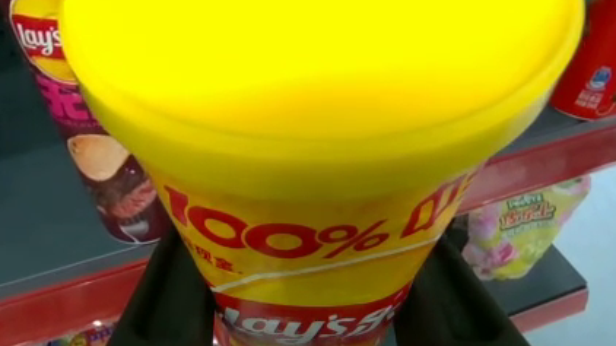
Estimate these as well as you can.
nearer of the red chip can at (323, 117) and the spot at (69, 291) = The red chip can at (323, 117)
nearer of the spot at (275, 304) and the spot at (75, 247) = The spot at (275, 304)
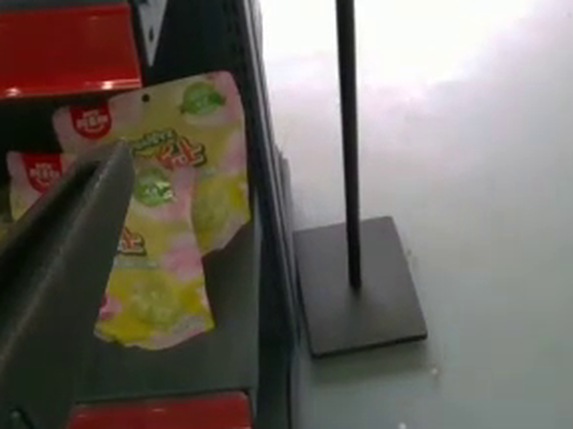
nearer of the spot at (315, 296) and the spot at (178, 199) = The spot at (178, 199)
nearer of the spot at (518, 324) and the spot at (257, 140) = The spot at (257, 140)
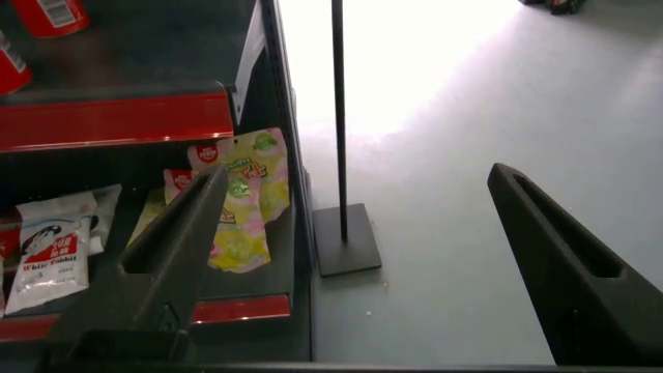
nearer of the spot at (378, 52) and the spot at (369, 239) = The spot at (369, 239)
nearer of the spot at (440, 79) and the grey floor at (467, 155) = The grey floor at (467, 155)
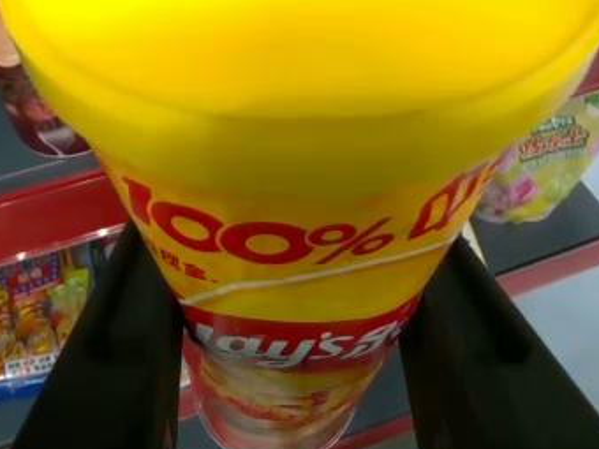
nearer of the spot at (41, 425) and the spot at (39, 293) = The spot at (41, 425)
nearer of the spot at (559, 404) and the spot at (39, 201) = The spot at (559, 404)
